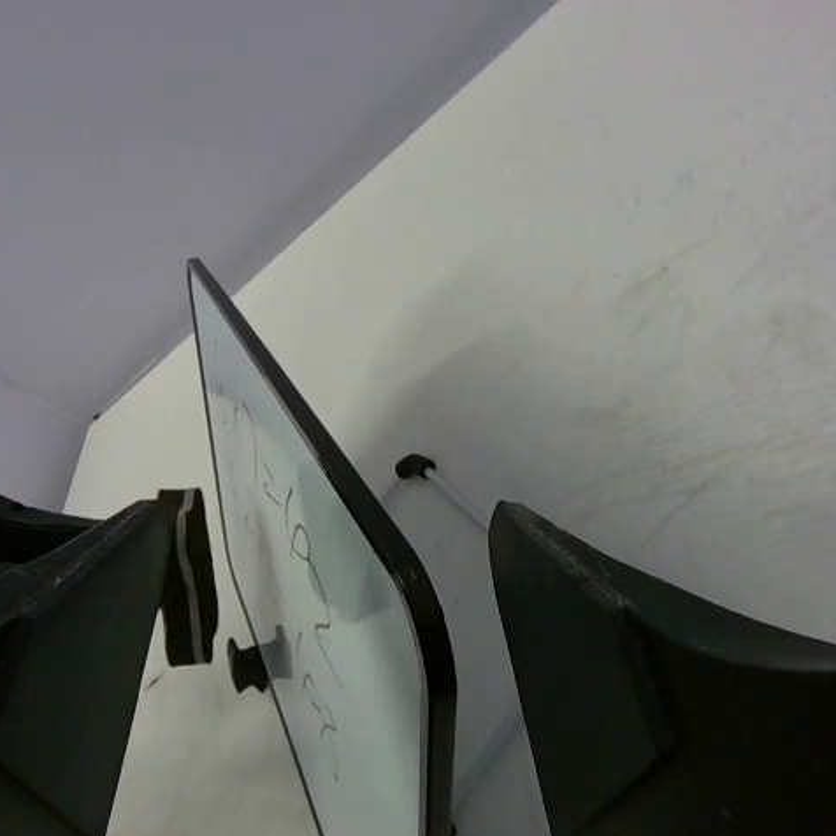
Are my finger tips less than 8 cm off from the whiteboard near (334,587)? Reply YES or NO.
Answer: YES.
